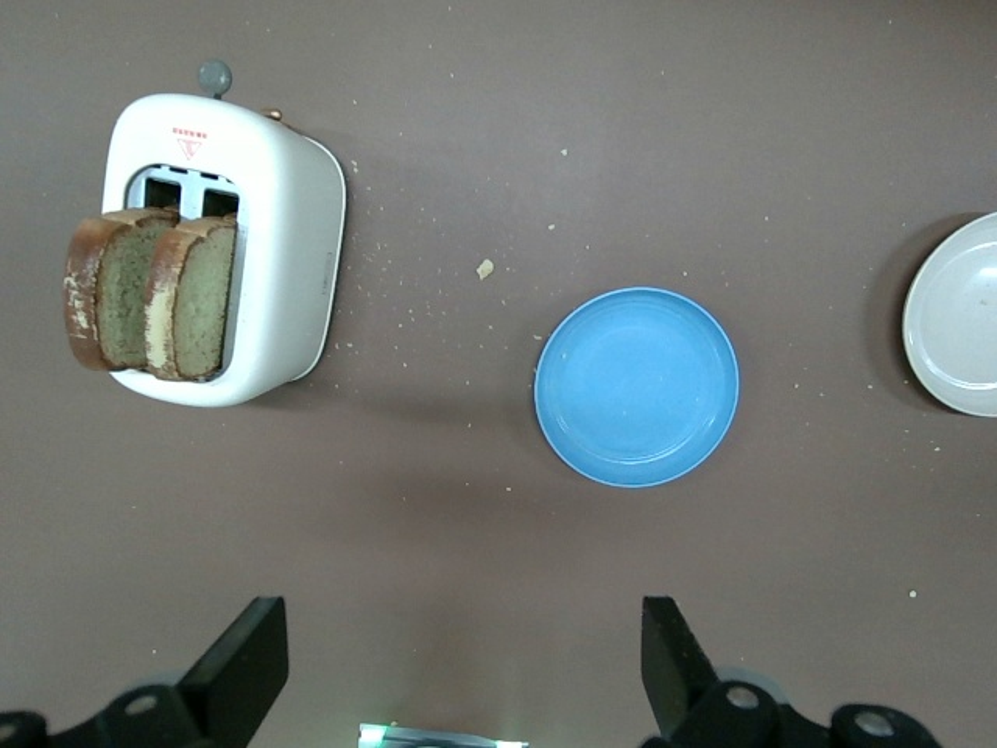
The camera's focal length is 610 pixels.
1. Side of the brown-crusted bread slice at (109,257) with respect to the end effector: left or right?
Left, no doubt.
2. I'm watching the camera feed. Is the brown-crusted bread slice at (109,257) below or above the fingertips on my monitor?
In the image, the brown-crusted bread slice at (109,257) is above the fingertips.
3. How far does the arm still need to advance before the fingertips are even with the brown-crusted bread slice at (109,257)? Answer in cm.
About 21.3 cm along the axis.
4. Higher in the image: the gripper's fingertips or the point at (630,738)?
The gripper's fingertips are higher in the image.
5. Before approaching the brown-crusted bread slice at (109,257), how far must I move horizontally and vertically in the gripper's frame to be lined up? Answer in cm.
Go 23.2 cm to the left and 11.9 cm up.
